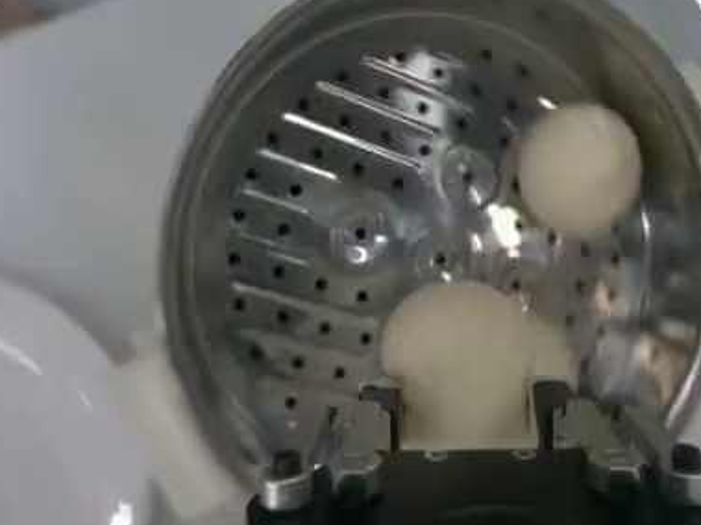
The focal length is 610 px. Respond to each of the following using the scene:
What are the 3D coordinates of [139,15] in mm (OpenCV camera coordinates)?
(-152, -181, 469)

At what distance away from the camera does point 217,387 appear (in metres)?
0.326

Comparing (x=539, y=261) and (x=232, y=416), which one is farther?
(x=539, y=261)

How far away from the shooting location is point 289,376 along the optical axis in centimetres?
35.9

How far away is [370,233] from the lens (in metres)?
0.356

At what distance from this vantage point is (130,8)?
0.467 meters

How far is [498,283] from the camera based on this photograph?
371mm

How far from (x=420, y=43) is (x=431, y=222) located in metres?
0.105

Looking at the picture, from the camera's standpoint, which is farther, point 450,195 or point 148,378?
point 450,195

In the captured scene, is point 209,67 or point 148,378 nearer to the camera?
point 148,378

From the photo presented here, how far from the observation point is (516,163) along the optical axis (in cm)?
36.7

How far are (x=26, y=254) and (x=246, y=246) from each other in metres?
0.208

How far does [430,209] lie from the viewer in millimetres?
360

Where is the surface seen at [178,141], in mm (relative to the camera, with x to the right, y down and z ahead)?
(-126, -91, 477)

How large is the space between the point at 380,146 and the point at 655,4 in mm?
362

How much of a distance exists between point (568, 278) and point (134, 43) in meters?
0.355

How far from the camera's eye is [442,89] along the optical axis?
35.6 centimetres

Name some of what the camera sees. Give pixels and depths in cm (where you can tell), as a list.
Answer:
- steamer (213, 217): 34.2 cm
- baozi (461, 365)
